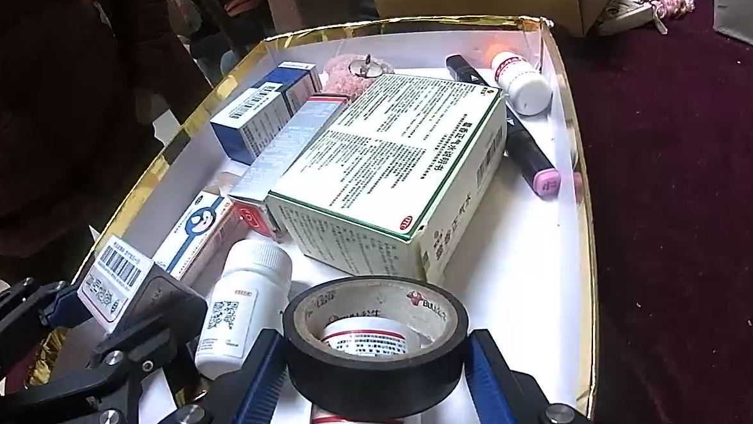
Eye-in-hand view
open gripper how much for the tape roll? Round it.
Answer: 2 in
What depth would a depth sensor at the camera report for the tape roll? Round it.
Answer: 4 in
